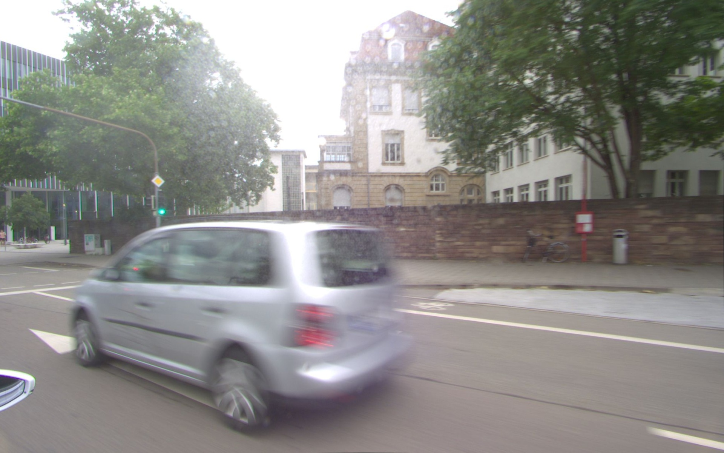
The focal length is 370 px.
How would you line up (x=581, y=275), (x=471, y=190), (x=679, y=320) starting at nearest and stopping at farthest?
(x=679, y=320), (x=581, y=275), (x=471, y=190)

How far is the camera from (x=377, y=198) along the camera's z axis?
32976 millimetres

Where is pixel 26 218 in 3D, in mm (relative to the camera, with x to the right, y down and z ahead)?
(-39055, -1676, 43023)

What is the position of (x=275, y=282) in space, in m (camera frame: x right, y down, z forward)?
(-0.94, 0.51, 4.02)

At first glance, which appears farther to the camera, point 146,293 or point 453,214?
point 453,214

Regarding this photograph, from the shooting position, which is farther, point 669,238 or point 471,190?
point 471,190

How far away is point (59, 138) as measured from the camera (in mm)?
17826

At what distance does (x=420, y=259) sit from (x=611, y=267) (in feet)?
38.7

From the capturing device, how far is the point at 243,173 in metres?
27.3

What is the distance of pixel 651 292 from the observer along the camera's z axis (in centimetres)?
896

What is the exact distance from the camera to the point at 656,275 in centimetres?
1062

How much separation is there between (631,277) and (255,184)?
25.0m

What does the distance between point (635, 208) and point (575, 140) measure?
4115 mm

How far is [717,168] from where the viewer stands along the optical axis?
2096 centimetres

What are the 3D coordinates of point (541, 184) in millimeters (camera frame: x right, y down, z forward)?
(12281, -3257, 25402)

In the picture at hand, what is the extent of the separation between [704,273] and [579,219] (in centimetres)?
376

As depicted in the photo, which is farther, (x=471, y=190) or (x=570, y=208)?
(x=471, y=190)

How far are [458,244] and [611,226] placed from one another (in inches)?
215

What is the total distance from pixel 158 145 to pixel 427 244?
14.2 m

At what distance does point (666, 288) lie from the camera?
9.01 meters

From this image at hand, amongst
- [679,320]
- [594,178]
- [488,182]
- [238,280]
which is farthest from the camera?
[488,182]

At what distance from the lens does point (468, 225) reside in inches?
601

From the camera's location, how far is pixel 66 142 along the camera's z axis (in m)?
17.6
